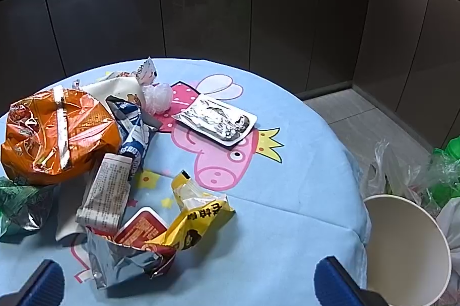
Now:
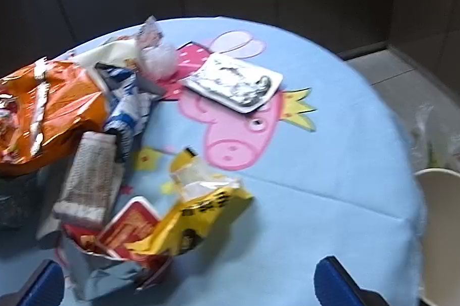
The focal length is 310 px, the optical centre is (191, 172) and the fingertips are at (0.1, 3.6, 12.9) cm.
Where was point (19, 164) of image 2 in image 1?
[50, 175]
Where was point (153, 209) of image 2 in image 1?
[158, 217]
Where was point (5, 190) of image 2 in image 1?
[31, 196]
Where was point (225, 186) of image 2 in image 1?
[216, 200]
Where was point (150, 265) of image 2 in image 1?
[163, 256]
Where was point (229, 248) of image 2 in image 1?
[217, 248]
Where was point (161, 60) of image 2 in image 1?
[158, 97]
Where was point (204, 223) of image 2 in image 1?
[203, 225]
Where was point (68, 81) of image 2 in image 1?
[84, 109]
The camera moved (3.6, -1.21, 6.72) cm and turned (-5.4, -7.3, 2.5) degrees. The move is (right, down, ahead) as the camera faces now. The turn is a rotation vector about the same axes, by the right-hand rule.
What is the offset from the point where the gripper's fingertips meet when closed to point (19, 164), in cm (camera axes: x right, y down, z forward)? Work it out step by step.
Match in image 1: (50, 175)
Lens distortion: too large to triangulate
Estimated depth ≈ 21.2 cm
Right of the camera ≈ -13.2 cm
Down from the camera ≈ -0.6 cm
From the fingertips = (right, down, depth) − fingertips = (-13.2, -0.6, 21.2) − (0.1, 3.6, 12.9) = (-13.3, -4.2, 8.3) cm
Between the fingers? no
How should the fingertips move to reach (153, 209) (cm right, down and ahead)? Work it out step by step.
Match in image 1: (158, 217)
Lens distortion: small
Corrected for the turn = (158, 217) rotated by (5.4, 7.3, -2.5) degrees = (199, 188)
Shift in x = 199 − 153 = 46 px
Pixels from centre = 199 − 191 = 8 px
Depth = (focal length × move right − pixels from centre × move ahead) / shift = (310 × 3.6 − 8 × 6.72) / 46 = (1116 − 53.76) / 46 = 1062.24 / 46 = 23.1 cm
Right of the camera = (x − centre x) × depth / focal length = (153 − 191) × 23.1 / 310 = -2.8 cm
Down from the camera = (y − centre y) × depth / focal length = (209 − 172) × 23.1 / 310 = 2.8 cm
From the fingertips = (right, down, depth) − fingertips = (-2.8, 2.8, 23.1) − (0.1, 3.6, 12.9) = (-2.9, -0.8, 10.2) cm
Between the fingers? no
